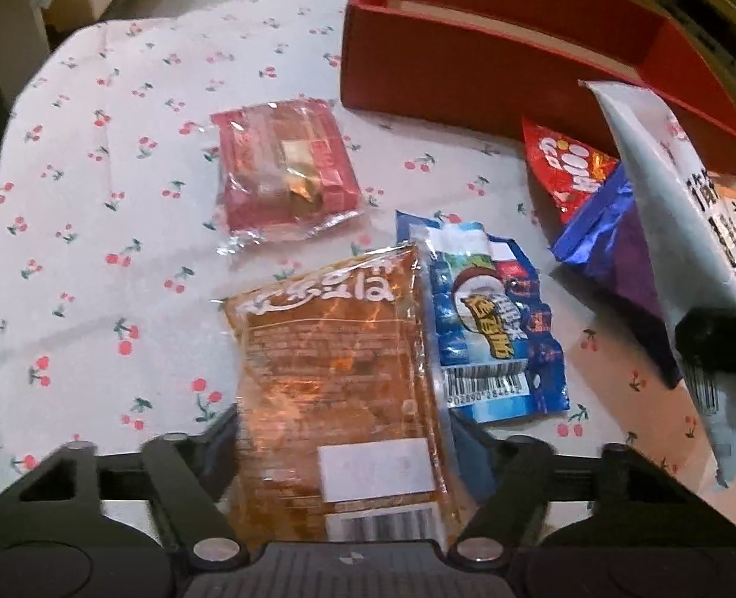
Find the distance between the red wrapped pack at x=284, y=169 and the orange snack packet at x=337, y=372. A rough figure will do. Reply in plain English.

I get 0.10 metres.

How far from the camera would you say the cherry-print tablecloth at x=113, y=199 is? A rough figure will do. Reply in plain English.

It's 0.20 metres away.

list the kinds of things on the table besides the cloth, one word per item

packets, box

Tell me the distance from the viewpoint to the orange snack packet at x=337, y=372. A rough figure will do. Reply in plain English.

I'd estimate 0.14 metres.

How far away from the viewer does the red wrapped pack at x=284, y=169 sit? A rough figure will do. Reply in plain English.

Looks like 0.19 metres.

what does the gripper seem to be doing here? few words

picking up a packaged item

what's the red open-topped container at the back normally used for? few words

holding or storing items

